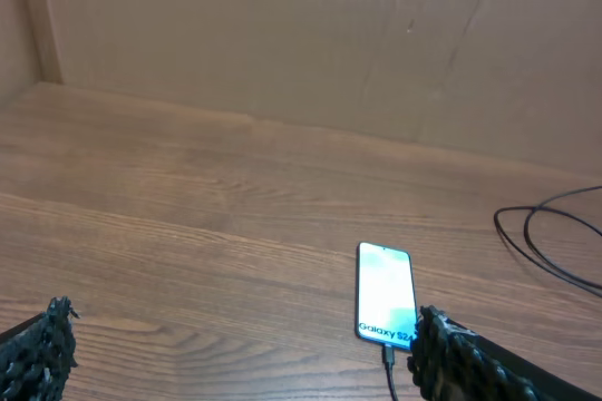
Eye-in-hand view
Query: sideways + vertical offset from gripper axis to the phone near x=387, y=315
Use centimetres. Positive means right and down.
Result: (17.4, 25.5)
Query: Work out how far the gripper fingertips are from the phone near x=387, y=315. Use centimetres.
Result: 41.1
